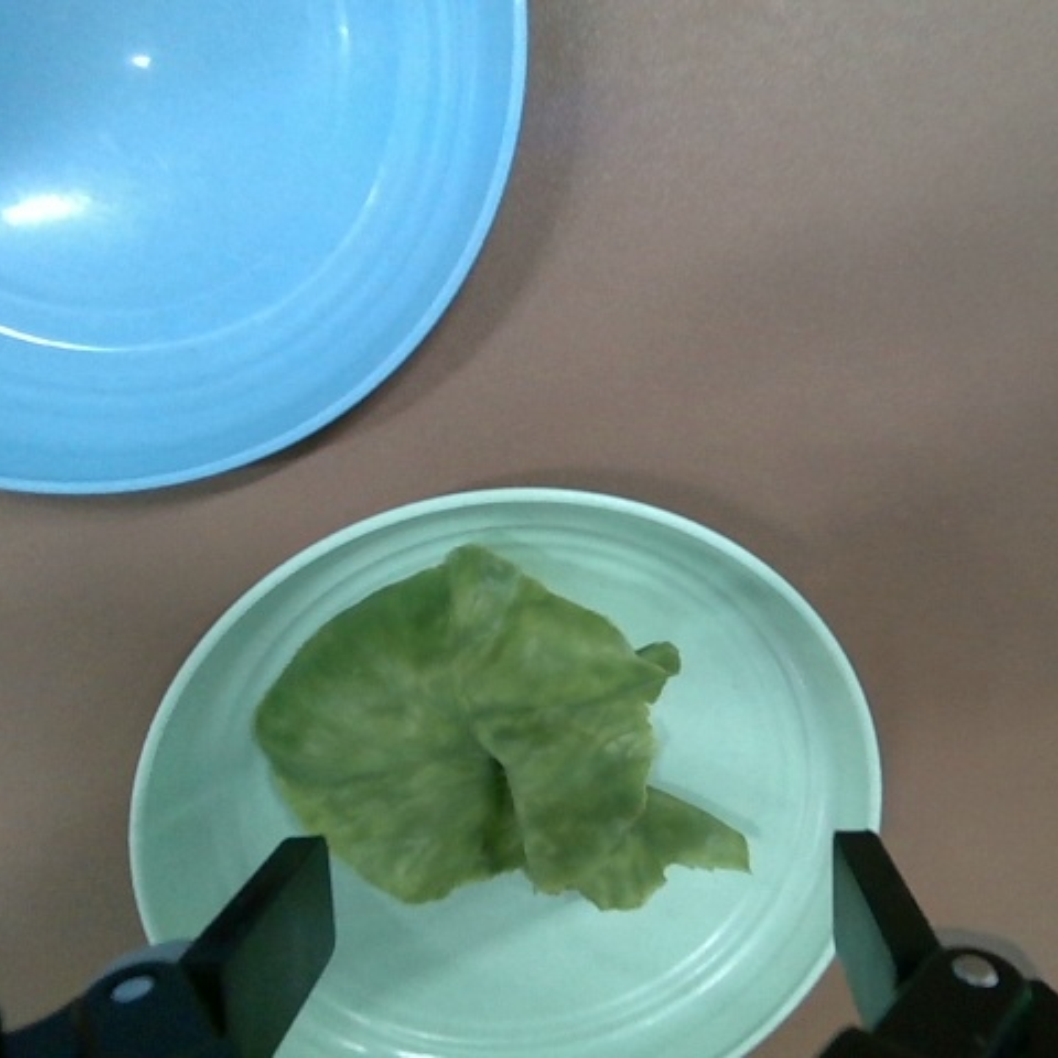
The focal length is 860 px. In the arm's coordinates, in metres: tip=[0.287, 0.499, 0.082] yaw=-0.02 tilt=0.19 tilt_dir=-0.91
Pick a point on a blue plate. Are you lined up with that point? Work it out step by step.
Blue plate: pixel (210, 210)
Spot straight below the gripper: (568, 713)
Gap right in the picture ≈ -0.078 m
Gap up in the picture ≈ 0.121 m
Picture right, in the arm's axes = (cos(yaw), sin(yaw)) = (cos(-0.02), sin(-0.02)) = (1.000, -0.020)
Picture up, in the arm's axes = (-sin(yaw), cos(yaw)) = (0.020, 1.000)
Move = gap right · picture right + gap up · picture up = -0.078 · (1.000, -0.020) + 0.121 · (0.020, 1.000) = (-0.076, 0.123) m
Target = tip + move = (0.287, 0.499) + (-0.076, 0.123) = (0.211, 0.622) m
Distance to move = √((-0.076)² + 0.123²) = 0.145 m
Lined up (within 0.02 m)? 0.145 ≥ 0.02, so no
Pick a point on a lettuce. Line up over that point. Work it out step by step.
Lettuce: pixel (461, 732)
Spot straight below the gripper: (568, 713)
Gap right in the picture ≈ -0.028 m
Gap up in the picture ≈ -0.007 m
Picture right, in the arm's axes = (cos(yaw), sin(yaw)) = (cos(-0.02), sin(-0.02)) = (1.000, -0.020)
Picture up, in the arm's axes = (-sin(yaw), cos(yaw)) = (0.020, 1.000)
Move = gap right · picture right + gap up · picture up = -0.028 · (1.000, -0.020) + (-0.007) · (0.020, 1.000) = (-0.028, -0.006) m
Target = tip + move = (0.287, 0.499) + (-0.028, -0.006) = (0.259, 0.493) m
Distance to move = √((-0.028)² + (-0.006)²) = 0.029 m
Lined up already (within 0.02 m)? 0.029 ≥ 0.02, so no
